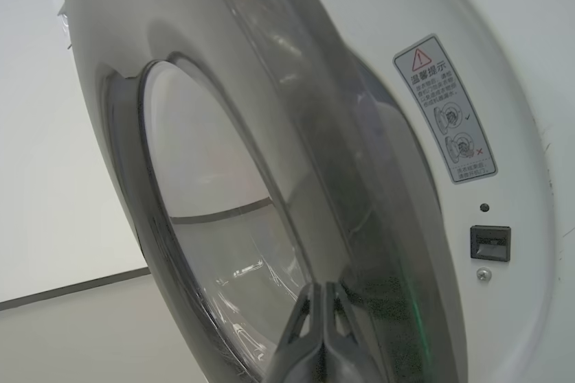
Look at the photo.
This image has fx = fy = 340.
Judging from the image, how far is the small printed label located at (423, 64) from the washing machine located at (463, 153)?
The distance of the small printed label located at (423, 64) from the washing machine located at (463, 153) is about 5.3 cm.
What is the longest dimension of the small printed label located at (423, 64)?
A ruler laid along the small printed label located at (423, 64) would read about 8.0 cm.
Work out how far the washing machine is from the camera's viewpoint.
The distance from the camera to the washing machine is 18.5 cm.
